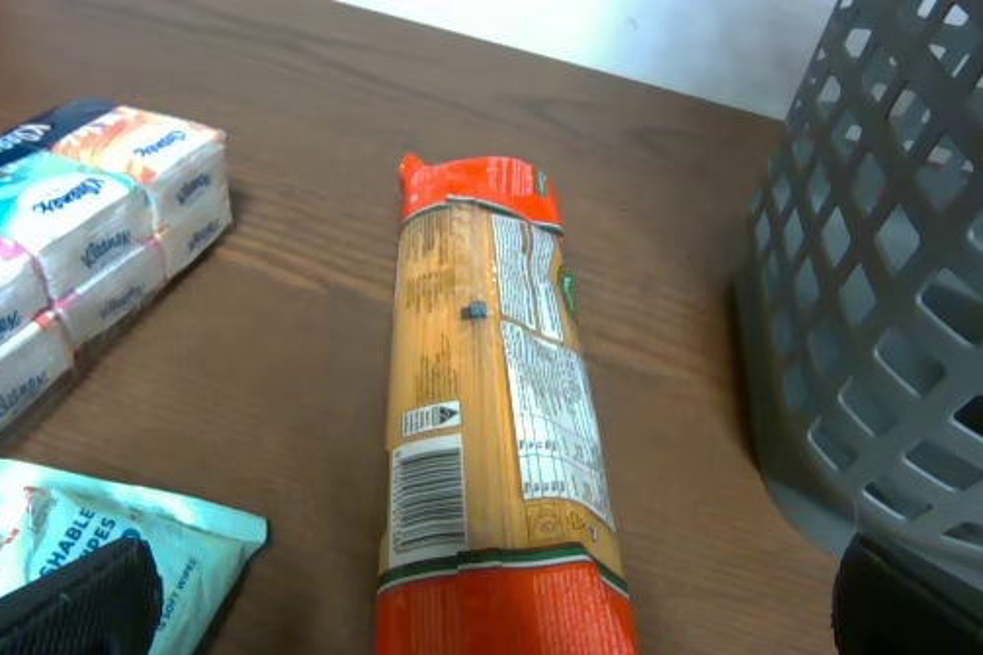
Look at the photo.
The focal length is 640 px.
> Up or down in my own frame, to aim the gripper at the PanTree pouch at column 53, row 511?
Down
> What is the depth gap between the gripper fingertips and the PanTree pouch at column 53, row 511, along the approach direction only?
Approx. 5.9 cm
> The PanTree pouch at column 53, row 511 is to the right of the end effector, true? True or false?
False
